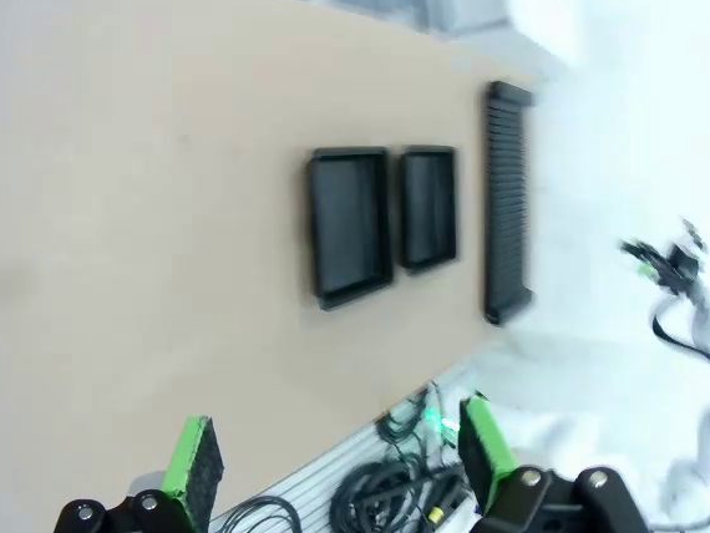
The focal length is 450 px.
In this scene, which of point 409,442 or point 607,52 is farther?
point 607,52

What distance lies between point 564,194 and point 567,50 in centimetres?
77.8

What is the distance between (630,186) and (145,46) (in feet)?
6.104

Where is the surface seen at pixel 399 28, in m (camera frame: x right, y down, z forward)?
(0.068, -0.362, 0.615)

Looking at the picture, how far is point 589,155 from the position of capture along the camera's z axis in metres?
1.732

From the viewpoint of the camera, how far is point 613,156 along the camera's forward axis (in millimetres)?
1659

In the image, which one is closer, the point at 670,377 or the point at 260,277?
the point at 260,277

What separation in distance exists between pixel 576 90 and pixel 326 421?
1.810m

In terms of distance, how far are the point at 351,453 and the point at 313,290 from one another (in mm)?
478

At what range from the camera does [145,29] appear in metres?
0.353

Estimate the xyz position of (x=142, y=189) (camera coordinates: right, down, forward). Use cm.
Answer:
(-19.5, -7.1, 37.8)

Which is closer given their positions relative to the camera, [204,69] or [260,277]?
[204,69]

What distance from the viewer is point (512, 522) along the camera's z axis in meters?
0.080

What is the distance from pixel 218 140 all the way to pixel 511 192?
0.649m

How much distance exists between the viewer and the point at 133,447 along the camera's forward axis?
0.384 m

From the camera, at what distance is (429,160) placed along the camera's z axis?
69.1 centimetres

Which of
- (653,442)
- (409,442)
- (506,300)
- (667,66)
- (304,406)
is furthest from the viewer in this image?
(653,442)

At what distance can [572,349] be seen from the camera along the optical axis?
1927 millimetres

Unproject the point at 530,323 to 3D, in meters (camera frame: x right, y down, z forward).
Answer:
(0.856, 0.273, 2.075)

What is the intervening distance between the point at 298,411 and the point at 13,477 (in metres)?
0.352

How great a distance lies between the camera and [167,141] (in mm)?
390

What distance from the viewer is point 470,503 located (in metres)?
1.177

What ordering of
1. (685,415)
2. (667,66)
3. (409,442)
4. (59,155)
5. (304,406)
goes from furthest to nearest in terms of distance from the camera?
(685,415)
(667,66)
(409,442)
(304,406)
(59,155)
